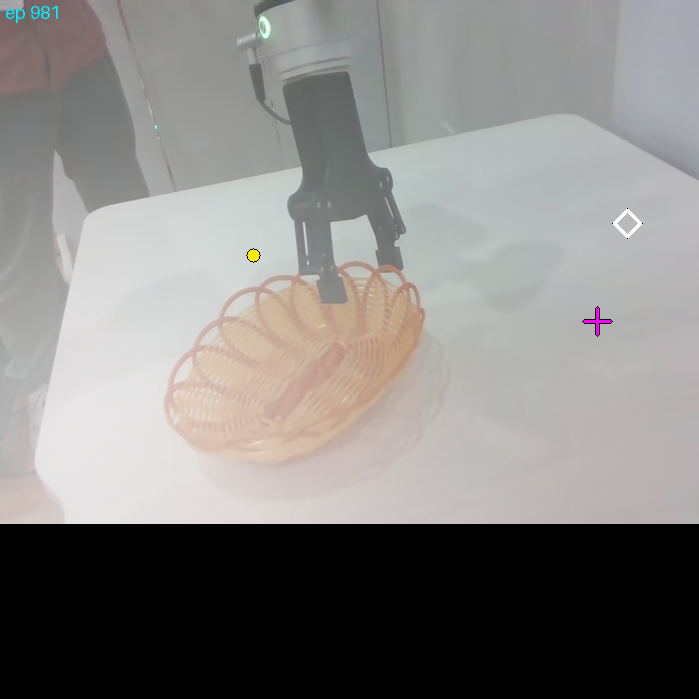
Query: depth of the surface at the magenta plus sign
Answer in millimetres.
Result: Roughly 503 millimetres
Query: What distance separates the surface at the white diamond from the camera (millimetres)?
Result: Roughly 624 millimetres
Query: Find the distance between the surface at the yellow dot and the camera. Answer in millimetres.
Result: Roughly 630 millimetres
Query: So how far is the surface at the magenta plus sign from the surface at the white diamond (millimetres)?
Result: Roughly 162 millimetres
